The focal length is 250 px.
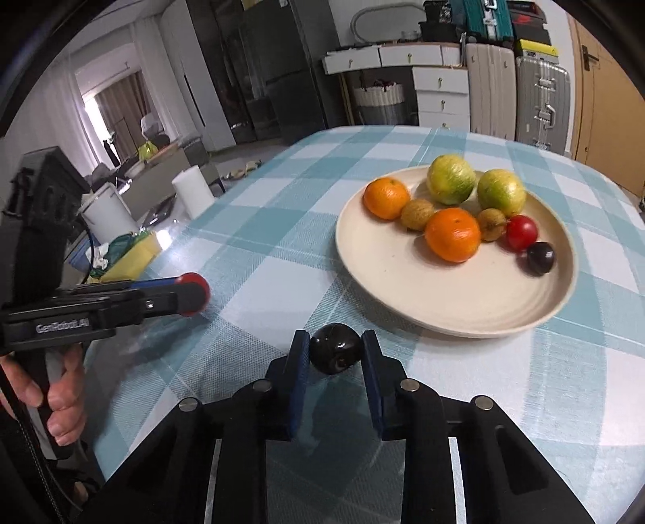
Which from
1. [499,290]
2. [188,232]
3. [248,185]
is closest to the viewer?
[499,290]

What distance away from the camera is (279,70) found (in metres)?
1.568

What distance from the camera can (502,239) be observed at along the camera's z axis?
7.16 inches

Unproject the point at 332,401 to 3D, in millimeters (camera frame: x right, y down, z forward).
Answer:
(-1, 74, 136)

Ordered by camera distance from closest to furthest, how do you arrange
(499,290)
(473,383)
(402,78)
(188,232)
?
(473,383), (499,290), (188,232), (402,78)

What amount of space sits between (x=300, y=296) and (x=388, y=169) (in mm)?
232

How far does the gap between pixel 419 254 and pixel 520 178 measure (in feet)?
0.811

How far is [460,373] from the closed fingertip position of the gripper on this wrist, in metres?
0.080

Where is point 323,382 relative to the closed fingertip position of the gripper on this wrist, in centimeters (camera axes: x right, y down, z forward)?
(-0.8, 2.8, 1.5)

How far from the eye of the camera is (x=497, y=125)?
1145mm

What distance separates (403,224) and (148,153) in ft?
4.359

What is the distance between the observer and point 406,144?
0.385 meters

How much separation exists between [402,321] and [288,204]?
21.4 centimetres

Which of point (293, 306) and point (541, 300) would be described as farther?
point (293, 306)

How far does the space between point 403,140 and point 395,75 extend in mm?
1712

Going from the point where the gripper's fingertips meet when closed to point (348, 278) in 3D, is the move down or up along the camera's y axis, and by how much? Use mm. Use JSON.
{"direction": "up", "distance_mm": 37}

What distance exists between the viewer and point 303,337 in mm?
108

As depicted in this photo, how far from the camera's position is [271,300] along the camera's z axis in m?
0.201

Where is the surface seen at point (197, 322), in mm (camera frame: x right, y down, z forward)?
(-125, 40, 200)

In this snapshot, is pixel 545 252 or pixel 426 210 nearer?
pixel 545 252

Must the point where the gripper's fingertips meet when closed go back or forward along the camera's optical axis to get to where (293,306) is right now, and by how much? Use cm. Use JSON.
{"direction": "forward", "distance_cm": 6.3}

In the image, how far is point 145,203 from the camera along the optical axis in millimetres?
848

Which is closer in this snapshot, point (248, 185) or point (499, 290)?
point (499, 290)

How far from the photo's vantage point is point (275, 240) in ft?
0.839

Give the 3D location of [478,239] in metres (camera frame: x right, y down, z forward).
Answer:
(0.108, -0.030, 0.160)

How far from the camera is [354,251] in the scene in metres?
0.188

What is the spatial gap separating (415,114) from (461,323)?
1.988m
